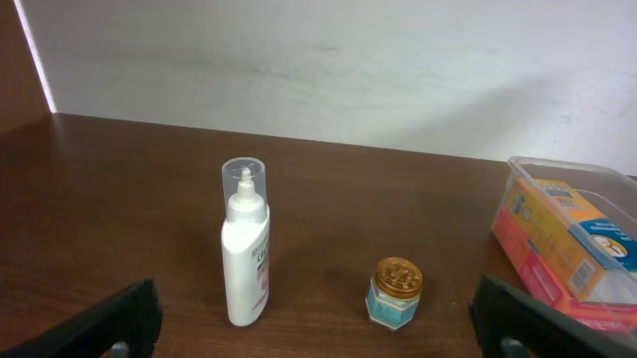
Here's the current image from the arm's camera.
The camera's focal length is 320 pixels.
How wide is the container near (392,298) where the fingers would close on it? 41mm
Set the gripper width for the white bottle near (246,224): how wide is it? 34mm
In this image, which is closer: the container near (392,298) or the white bottle near (246,224)? The white bottle
From the image, estimate how long the container near (392,298) really is. 60mm
